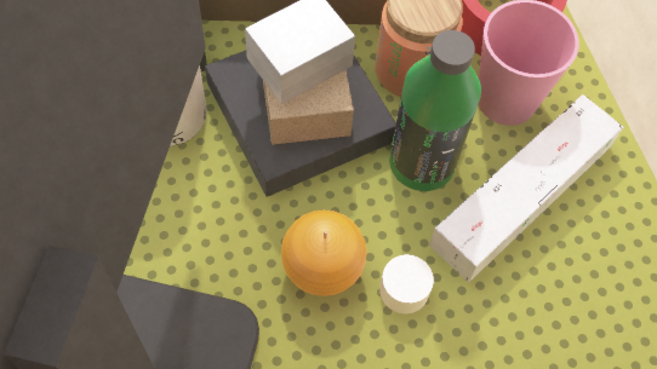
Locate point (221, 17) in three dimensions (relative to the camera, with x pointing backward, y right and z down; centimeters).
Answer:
(-83.7, -10.1, -15.7)

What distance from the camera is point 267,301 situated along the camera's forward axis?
0.718 meters

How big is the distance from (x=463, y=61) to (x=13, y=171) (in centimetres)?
34.3

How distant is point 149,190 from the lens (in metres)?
0.597

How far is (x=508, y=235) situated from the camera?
711 millimetres

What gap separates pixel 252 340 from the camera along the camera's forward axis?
2.275ft

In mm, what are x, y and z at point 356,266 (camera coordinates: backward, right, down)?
(-686, 22, 63)

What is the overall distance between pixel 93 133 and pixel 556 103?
0.482 m

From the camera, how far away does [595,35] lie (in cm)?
134.0

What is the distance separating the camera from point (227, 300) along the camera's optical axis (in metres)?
0.707

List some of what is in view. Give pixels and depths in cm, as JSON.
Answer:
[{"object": "block", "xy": [300, 47], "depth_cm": 69.1}, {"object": "box", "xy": [524, 188], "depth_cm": 73.0}, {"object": "jar", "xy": [413, 26], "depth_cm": 72.2}, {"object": "cup", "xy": [527, 50], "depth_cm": 78.8}]

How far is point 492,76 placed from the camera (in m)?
0.740

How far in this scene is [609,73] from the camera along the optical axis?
132.8cm
